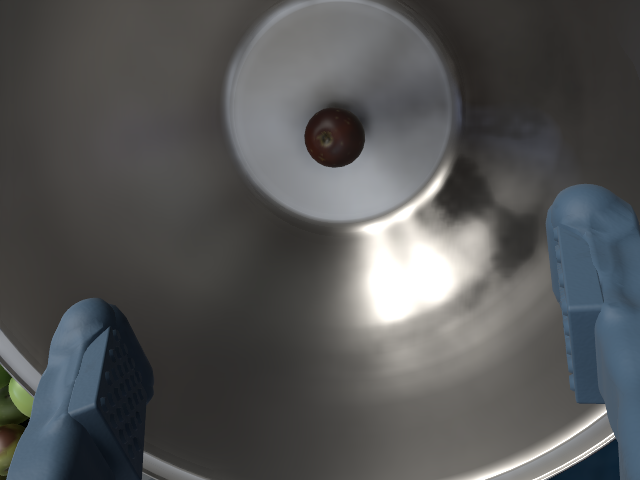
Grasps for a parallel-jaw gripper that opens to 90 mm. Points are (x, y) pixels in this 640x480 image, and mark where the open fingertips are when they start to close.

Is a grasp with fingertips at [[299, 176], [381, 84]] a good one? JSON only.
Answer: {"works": true}

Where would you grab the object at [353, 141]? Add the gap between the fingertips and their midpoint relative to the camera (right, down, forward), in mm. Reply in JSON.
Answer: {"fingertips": [[292, 105], [382, 158]], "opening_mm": 50, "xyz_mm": [9, -52, 270]}

